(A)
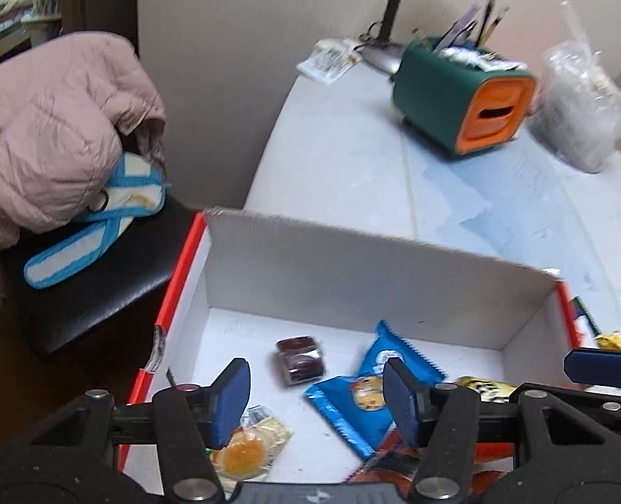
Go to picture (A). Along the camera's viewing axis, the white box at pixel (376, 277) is 299 mm out.
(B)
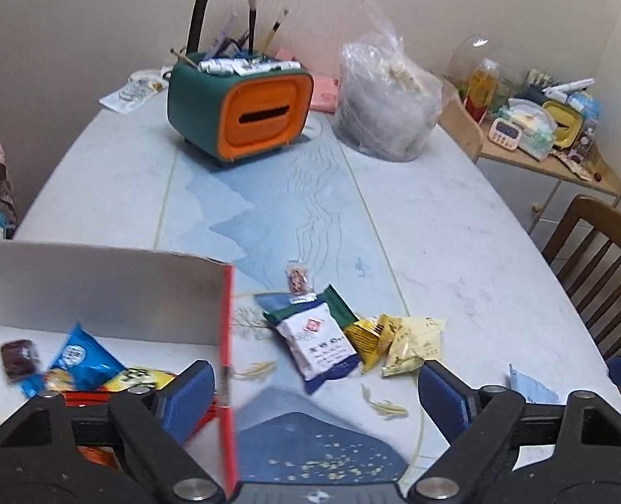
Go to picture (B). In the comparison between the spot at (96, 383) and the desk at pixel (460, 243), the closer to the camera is the spot at (96, 383).
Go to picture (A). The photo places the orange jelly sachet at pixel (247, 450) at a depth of 233 mm.
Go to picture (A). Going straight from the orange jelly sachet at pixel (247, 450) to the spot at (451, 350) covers 202 mm.
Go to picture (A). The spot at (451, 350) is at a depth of 345 mm.
